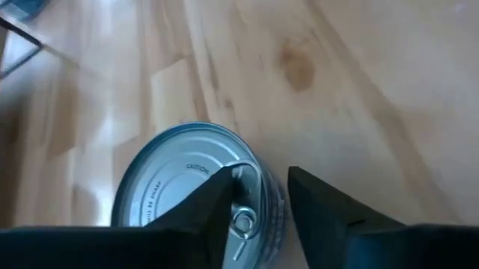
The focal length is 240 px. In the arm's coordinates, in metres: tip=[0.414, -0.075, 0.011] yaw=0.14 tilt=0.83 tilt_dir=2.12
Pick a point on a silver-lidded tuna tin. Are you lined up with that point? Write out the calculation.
Silver-lidded tuna tin: pixel (197, 146)
Where the gripper would land if lowered vertically: (263, 179)
Error right in the picture ~ -0.025 m
Error up in the picture ~ 0.014 m
Picture right, in the arm's axes = (cos(yaw), sin(yaw)) = (cos(0.14), sin(0.14)) = (0.990, 0.140)
Picture up, in the arm's axes = (-sin(yaw), cos(yaw)) = (-0.140, 0.990)
Move = error right * picture right + error up * picture up = -0.025 * (0.990, 0.140) + 0.014 * (-0.140, 0.990) = (-0.027, 0.010) m
Goal = tip + move = (0.414, -0.075) + (-0.027, 0.010) = (0.387, -0.065) m
Distance to move = sqrt((-0.027)**2 + 0.010**2) = 0.029 m
Lined up (within 0.02 m)? 0.029 >= 0.02, so no
